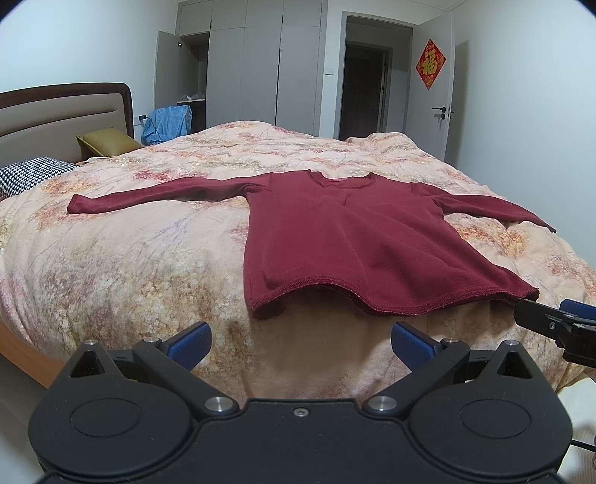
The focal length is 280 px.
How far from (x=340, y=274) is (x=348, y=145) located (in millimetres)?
1394

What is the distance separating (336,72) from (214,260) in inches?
124.26

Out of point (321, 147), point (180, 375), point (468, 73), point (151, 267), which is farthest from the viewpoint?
point (468, 73)

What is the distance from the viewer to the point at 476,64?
6.095 feet

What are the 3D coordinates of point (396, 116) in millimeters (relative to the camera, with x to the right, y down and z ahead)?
(1529, -2230, 3911)

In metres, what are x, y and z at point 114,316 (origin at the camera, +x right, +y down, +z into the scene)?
(-0.221, 0.072, 0.271)

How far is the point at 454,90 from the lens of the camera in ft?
7.689

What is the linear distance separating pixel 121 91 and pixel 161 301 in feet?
7.895

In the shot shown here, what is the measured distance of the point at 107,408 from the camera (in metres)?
0.048

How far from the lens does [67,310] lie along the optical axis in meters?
0.278

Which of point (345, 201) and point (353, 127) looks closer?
point (345, 201)

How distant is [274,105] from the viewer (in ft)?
9.324

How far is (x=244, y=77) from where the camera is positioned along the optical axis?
2.685 meters

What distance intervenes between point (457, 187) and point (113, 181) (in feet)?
3.359

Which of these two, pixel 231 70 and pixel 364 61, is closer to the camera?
pixel 231 70

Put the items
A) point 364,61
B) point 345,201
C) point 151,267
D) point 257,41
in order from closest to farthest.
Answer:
point 151,267 → point 345,201 → point 257,41 → point 364,61

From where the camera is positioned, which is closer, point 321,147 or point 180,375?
point 180,375

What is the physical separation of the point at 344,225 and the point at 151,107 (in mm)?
3124

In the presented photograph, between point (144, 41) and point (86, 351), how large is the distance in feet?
10.895

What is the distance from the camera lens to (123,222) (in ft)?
1.293

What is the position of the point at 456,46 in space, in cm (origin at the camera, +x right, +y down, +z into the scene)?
(174.7, -235.1, 209.2)

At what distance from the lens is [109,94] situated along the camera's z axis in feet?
5.028

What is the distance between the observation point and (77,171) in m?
0.691
